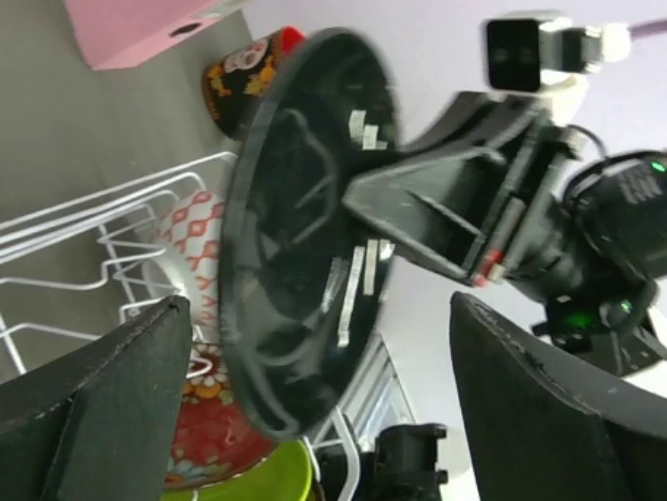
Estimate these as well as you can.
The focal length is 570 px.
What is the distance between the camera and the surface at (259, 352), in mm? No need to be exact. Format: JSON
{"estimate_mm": 191}
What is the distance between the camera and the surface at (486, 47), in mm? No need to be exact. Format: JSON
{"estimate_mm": 334}
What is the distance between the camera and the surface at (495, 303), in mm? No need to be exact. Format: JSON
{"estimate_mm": 812}
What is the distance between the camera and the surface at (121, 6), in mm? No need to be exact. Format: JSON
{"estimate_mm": 470}
